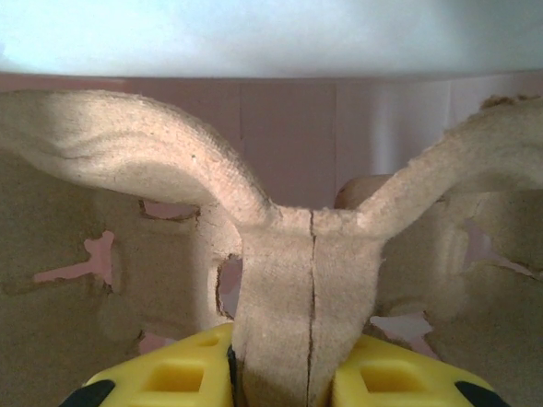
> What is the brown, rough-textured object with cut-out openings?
It looks like a molded pulp cup carrier.
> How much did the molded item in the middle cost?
The photo doesn't show what it cost.
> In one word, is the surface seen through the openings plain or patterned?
Plain
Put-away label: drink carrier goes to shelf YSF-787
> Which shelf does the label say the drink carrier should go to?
Shelf YSF-787
> How far does the camera sit from the spot at pixel column 255, row 157? Measure in centimetres.
Around 24cm
